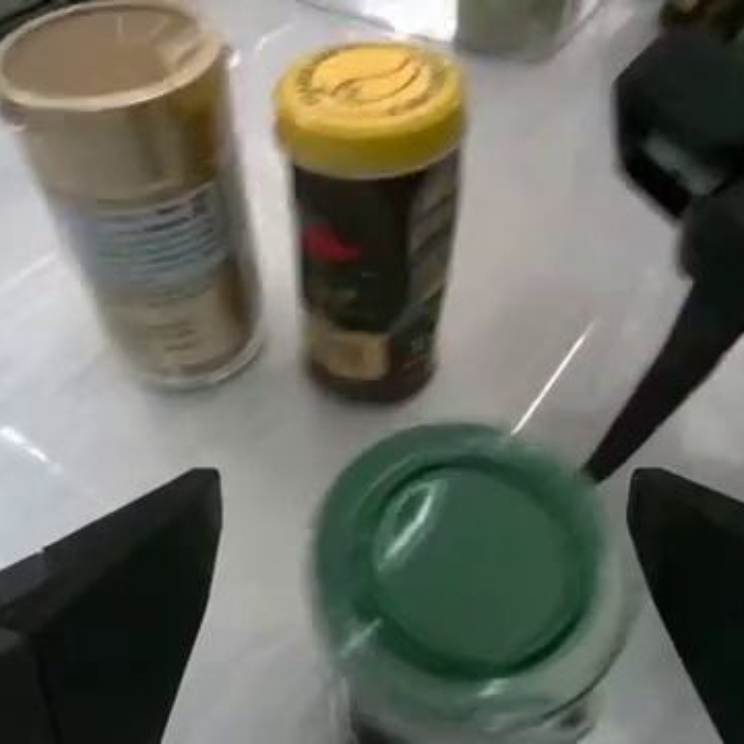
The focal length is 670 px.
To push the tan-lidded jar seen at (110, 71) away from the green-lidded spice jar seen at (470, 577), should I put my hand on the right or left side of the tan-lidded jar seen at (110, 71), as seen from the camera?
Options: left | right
right
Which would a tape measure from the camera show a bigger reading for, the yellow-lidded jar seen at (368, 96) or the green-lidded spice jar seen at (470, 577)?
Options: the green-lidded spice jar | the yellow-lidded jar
the yellow-lidded jar
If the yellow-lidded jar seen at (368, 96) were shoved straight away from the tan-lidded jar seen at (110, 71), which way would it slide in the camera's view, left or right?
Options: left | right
right
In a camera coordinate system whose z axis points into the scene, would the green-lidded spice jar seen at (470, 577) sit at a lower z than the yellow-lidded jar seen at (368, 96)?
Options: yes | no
yes
